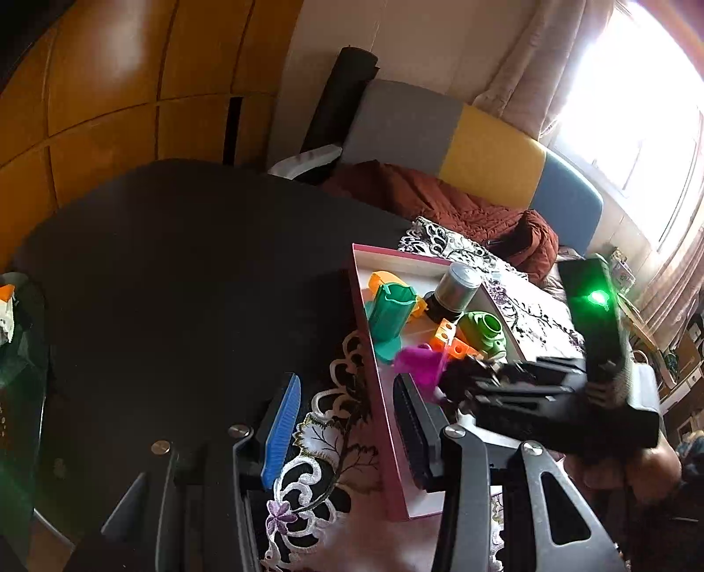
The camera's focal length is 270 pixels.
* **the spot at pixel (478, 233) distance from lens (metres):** 0.666
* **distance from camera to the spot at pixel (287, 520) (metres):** 0.135
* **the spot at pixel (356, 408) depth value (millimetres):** 211
